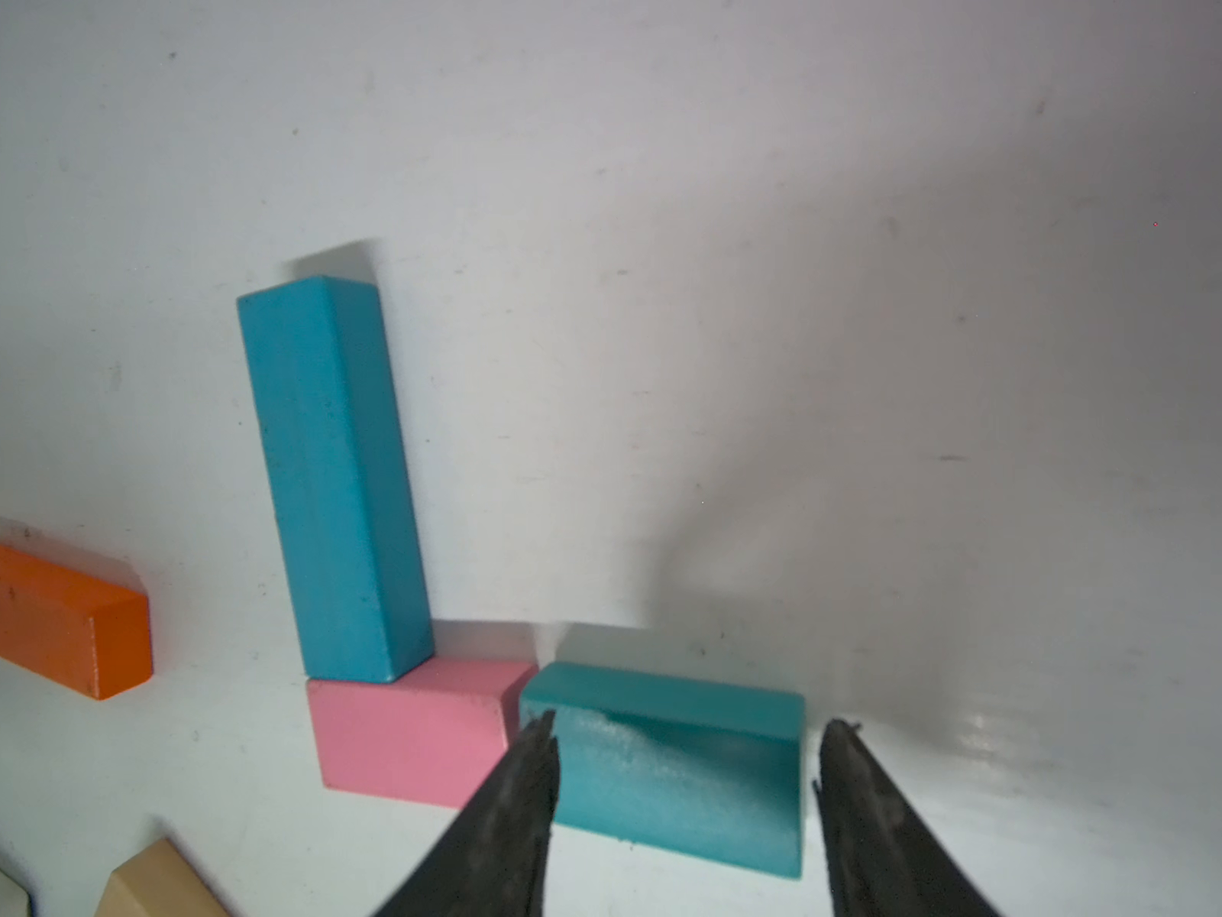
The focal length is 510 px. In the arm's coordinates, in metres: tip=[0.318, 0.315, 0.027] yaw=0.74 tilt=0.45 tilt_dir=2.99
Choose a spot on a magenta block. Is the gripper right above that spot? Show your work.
Magenta block: at (415, 737)
Where the gripper would land: (706, 733)
Gap right in the image ≈ -0.070 m
Gap up in the image ≈ -0.013 m
Image right, in the arm's axes = (cos(yaw), sin(yaw)) = (cos(0.74), sin(0.74)) = (0.738, 0.674)
Image up, in the arm's axes = (-sin(yaw), cos(yaw)) = (-0.674, 0.738)
Move = gap right × image right + gap up × image up = -0.070 × (0.738, 0.674) + (-0.013) × (-0.674, 0.738) = (-0.043, -0.057) m
Goal = tip + move = (0.318, 0.315) + (-0.043, -0.057) = (0.275, 0.258) m
Length of the move = √((-0.043)² + (-0.057)²) = 0.071 m
Lined up (within 0.02 m)? 0.071 ≥ 0.02, so no
